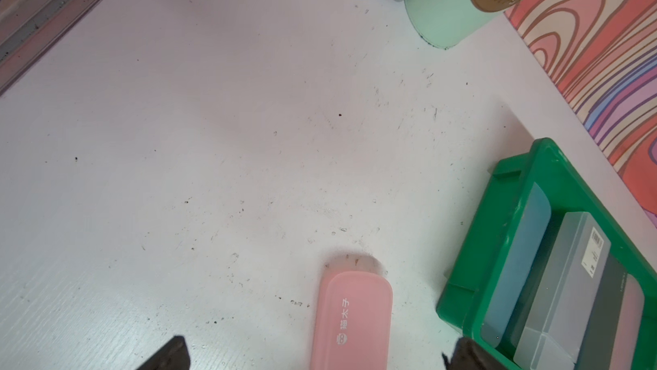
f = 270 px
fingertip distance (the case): 197 mm
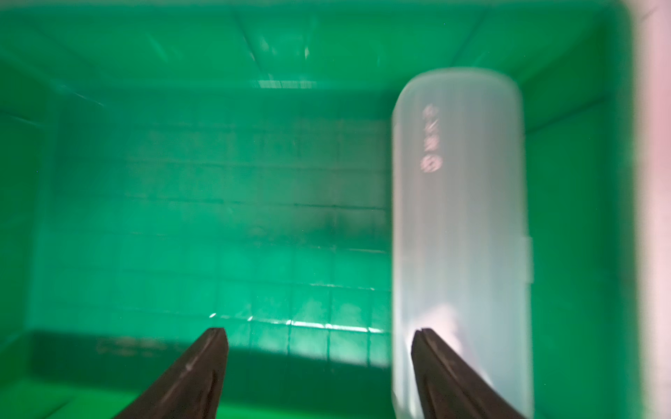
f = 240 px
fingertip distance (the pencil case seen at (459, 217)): 107 mm
